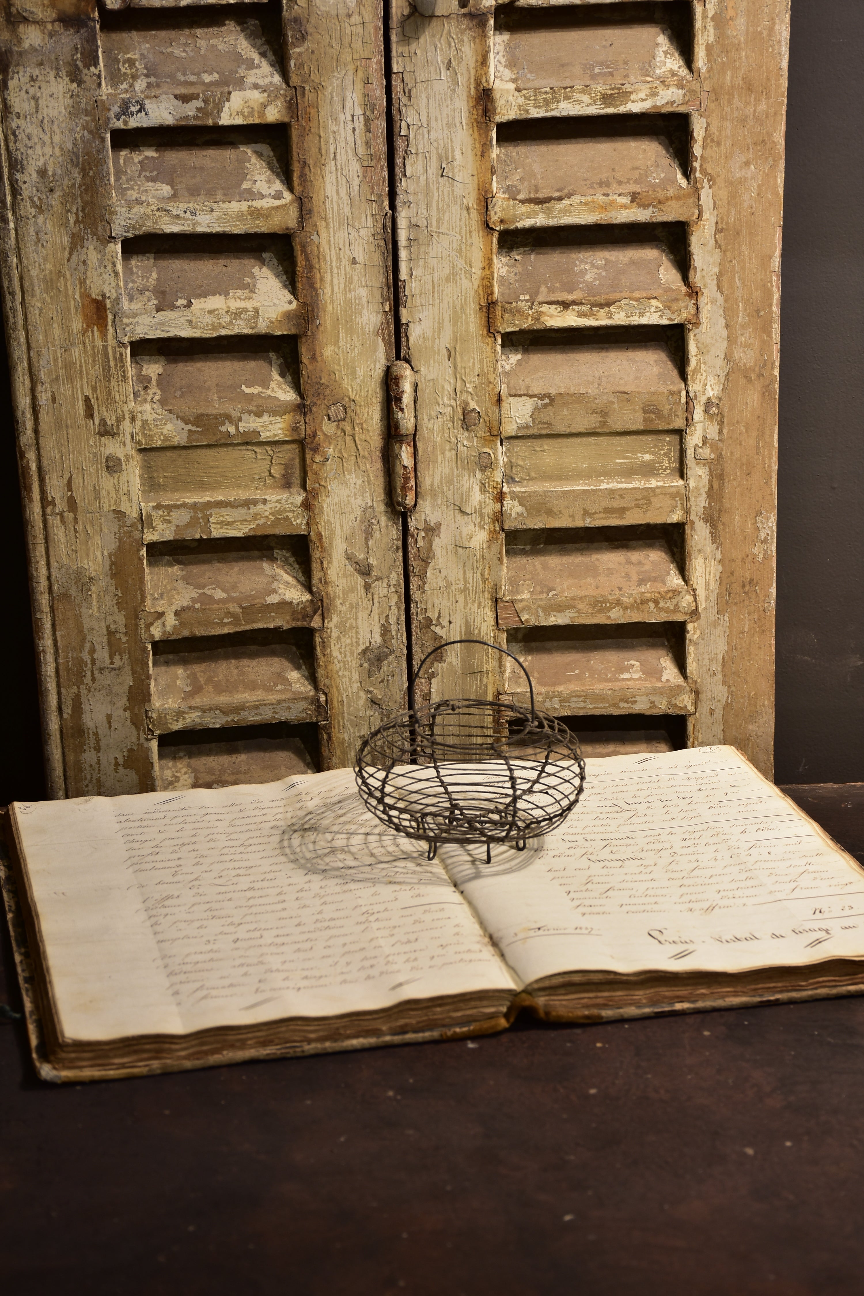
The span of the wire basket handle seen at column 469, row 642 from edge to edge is 6.5 cm.
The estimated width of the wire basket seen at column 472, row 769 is 13.4 cm.
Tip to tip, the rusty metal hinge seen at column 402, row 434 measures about 9.2 cm.
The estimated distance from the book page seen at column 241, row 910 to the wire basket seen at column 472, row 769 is 19.6 cm.
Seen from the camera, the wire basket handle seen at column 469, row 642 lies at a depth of 111.0 cm.
